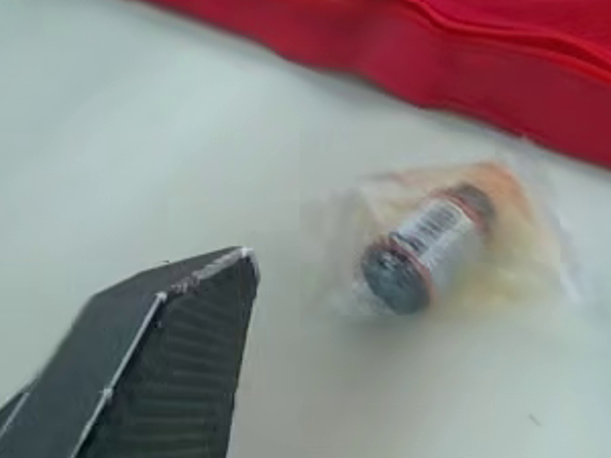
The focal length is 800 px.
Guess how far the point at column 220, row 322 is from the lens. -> From the viewpoint of this photo, the point at column 220, row 322 is 9 cm away.
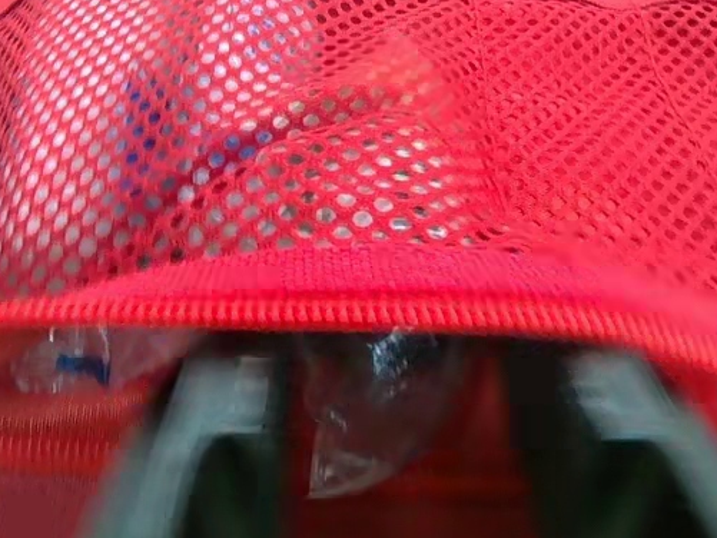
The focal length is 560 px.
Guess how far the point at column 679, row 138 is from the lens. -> From the viewpoint of this photo, the point at column 679, row 138 is 11 cm away.
